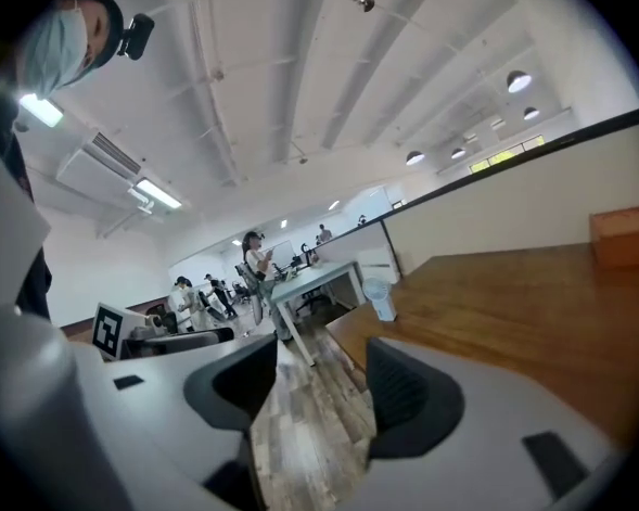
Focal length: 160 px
**Guess how far the spot at (318, 128) is from the lens. Measure in cm. A rough figure will do. Write numbers in words.**
Three hundred thirty centimetres

**Roughly how much farther back than the spot at (442, 209) is the spot at (394, 117) (cm)? A rough figure will do. Write numbers in words.**
Two hundred sixty-one centimetres

**The spot at (356, 205) and the spot at (252, 208): which is further from the camera?**
The spot at (356, 205)

**Tell me how far into the scene the spot at (288, 259) sits, measured from the camera. Measure in cm. A rough figure will do. Write numbers in words.**
Four hundred ninety-six centimetres

**Estimate how far from the lens the spot at (380, 151) is. Measure in cm. A rough figure will do. Write numbers in words.**
Four hundred forty-two centimetres

**how far is it the spot at (252, 208) to the spot at (394, 117)
Measure in cm. A rough figure will do. Write numbers in words.**
Four hundred thirty-eight centimetres

